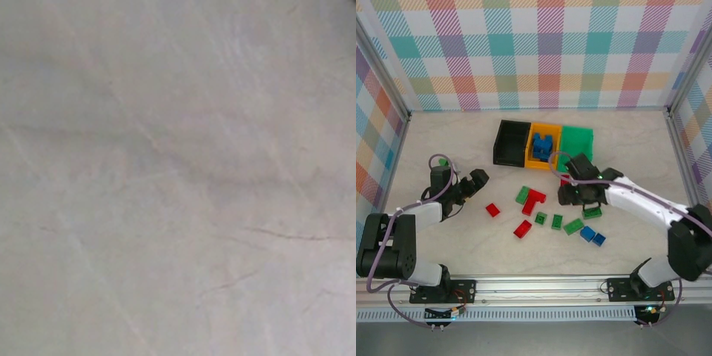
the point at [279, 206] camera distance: 17 centimetres
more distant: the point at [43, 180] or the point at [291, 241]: the point at [291, 241]
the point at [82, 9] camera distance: 14 centimetres
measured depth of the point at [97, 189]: 14 centimetres
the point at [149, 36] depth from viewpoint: 15 centimetres
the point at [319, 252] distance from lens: 18 centimetres
